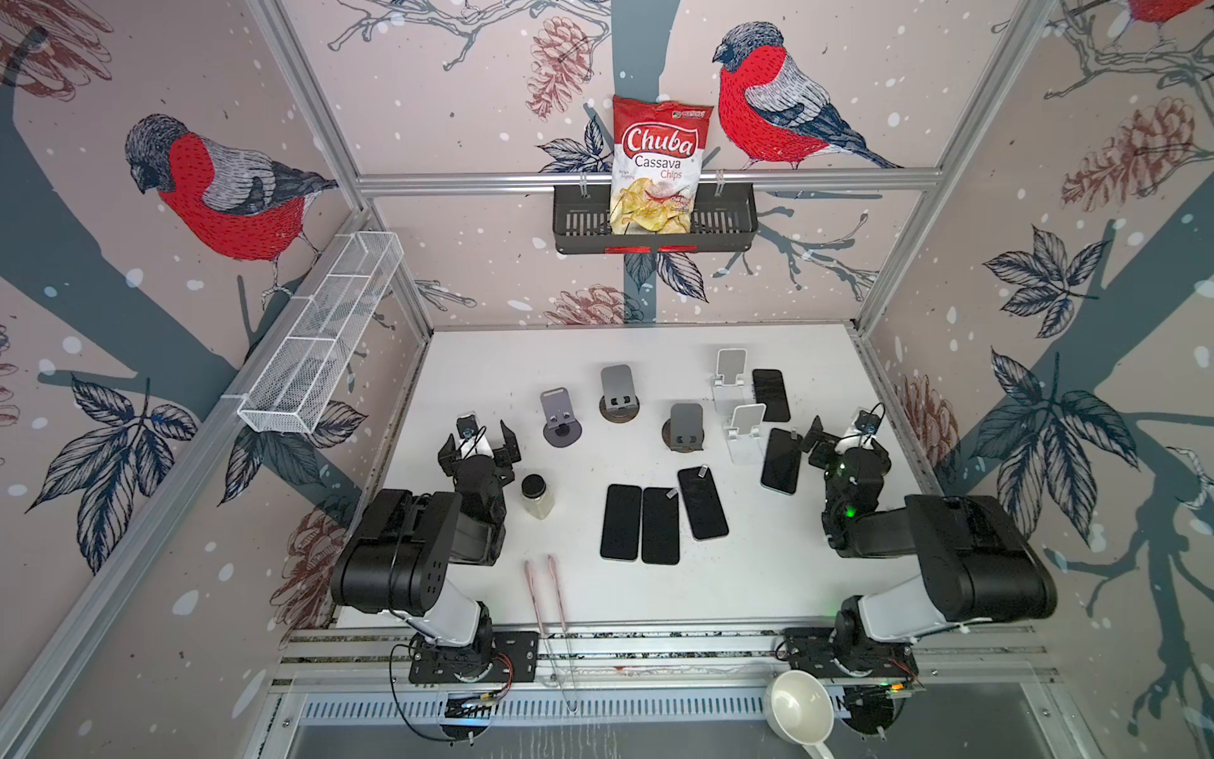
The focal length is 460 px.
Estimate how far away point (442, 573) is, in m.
0.50
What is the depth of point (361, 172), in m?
0.94
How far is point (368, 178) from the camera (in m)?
0.94
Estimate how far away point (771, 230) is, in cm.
107.4
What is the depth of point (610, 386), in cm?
101.7
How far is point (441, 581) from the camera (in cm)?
49.3
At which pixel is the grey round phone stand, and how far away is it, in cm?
(562, 429), 102.4 cm
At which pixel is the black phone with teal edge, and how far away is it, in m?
(777, 476), 0.950 m
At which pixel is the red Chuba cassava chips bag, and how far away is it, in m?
(653, 188), 0.874 m
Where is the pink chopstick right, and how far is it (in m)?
(568, 658), 0.771 m
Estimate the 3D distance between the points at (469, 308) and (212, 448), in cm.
70.5
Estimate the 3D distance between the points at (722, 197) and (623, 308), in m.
0.40
